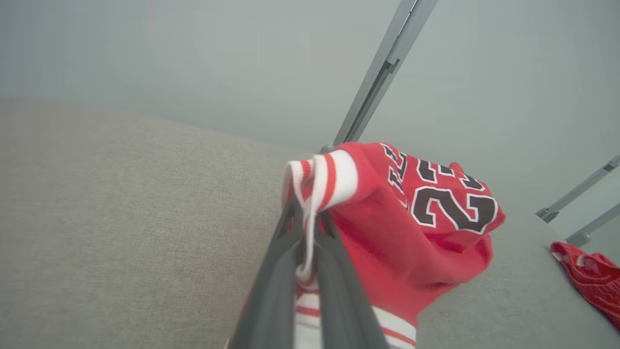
### Estimate depth: the spot at pixel (401, 242). Round it.
The camera is 0.12 m from the spot at pixel (401, 242).

### What's the z-distance of the spot at pixel (483, 19) from the camera? Round it.
The camera is 0.50 m from the spot at pixel (483, 19).

### What distance is the spot at pixel (267, 218) from the camera at? Round it.
Its depth is about 0.24 m.

### From the camera's point of view, is the spot at pixel (162, 291) or the spot at pixel (311, 34) farther away?
The spot at pixel (311, 34) lies farther out.

### I need to know if the spot at pixel (110, 168) is closer than 0.1 m to the camera. Yes or no?
no

### How far does the spot at pixel (524, 289) lie from the point of view of this shot? Round it.
It's roughly 0.29 m from the lens.

